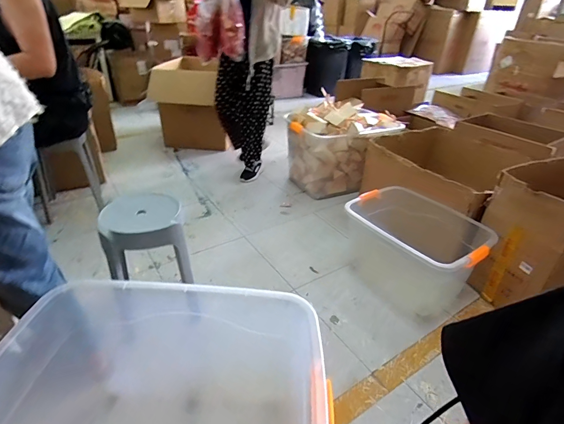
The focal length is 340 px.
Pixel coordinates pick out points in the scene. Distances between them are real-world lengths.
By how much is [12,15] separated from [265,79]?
1146 millimetres

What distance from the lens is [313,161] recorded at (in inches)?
77.90

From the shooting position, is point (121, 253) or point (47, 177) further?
point (47, 177)

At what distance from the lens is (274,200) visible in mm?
1996

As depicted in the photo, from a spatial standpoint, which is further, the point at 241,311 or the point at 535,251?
the point at 535,251

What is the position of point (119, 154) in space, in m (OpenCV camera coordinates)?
(-1.226, -0.432, 2.588)

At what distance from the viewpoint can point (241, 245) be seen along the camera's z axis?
1645 millimetres

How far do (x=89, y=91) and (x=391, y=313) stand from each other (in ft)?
5.733

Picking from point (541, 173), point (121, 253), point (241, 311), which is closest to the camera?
point (241, 311)

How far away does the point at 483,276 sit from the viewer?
1.383 meters

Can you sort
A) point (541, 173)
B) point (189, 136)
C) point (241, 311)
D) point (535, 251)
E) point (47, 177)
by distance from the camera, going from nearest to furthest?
point (241, 311), point (535, 251), point (541, 173), point (47, 177), point (189, 136)

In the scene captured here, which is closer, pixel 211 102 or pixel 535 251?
pixel 535 251

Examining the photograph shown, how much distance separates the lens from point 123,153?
2.604m

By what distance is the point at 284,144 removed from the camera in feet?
8.625

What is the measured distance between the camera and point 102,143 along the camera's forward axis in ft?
8.080

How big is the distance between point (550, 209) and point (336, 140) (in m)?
1.055

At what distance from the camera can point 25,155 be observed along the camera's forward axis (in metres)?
0.777

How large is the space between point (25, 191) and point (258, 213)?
3.872ft

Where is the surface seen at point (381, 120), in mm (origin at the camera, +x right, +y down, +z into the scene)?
(597, -547, 2062)

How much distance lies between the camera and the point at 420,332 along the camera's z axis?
1.288 metres

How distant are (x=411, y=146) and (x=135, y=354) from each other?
67.03 inches

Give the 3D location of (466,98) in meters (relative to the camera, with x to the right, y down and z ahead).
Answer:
(1.283, -0.787, 2.392)

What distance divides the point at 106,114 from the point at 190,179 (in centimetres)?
73.2
